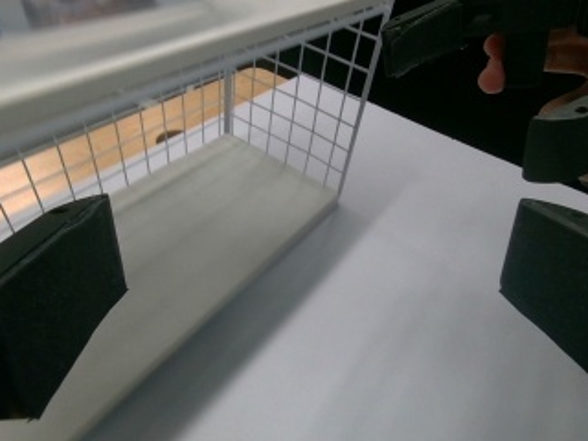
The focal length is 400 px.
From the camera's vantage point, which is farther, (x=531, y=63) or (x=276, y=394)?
(x=276, y=394)

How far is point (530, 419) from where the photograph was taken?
27.3 cm

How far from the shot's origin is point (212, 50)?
16.8 centimetres

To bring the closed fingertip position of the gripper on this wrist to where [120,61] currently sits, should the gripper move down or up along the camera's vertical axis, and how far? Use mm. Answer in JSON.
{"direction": "up", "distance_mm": 58}

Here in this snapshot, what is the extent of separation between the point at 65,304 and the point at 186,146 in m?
0.36

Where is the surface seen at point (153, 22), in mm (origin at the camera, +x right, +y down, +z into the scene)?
(-59, -83, 165)

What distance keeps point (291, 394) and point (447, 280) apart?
176 mm

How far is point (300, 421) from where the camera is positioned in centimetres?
25.2

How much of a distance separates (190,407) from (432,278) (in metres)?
0.23

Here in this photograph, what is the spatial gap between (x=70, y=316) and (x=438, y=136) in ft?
1.74

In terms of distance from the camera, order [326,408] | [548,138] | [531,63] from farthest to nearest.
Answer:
[326,408] → [531,63] → [548,138]

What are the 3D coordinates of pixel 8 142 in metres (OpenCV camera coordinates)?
(-0.087, -0.024, 0.118)

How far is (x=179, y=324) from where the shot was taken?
0.901ft

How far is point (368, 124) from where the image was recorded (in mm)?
534

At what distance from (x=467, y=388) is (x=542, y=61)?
0.707ft

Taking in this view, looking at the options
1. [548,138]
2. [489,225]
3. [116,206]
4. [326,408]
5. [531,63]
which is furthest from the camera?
[489,225]

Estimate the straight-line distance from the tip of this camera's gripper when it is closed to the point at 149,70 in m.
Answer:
0.09

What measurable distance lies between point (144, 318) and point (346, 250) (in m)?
0.18

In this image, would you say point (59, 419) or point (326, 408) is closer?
point (59, 419)

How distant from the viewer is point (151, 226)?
335 mm

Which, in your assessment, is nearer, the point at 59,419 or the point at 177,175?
the point at 59,419

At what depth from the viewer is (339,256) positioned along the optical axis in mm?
359

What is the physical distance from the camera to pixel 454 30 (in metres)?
0.19

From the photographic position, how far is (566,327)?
8.0cm

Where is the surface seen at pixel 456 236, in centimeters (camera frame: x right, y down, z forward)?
(16.1, 1.6, 39.8)

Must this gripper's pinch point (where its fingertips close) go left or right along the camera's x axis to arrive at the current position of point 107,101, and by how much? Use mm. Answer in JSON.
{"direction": "left", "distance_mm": 73}

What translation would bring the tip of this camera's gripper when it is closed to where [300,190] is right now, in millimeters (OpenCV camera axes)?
(-1, -32, 283)
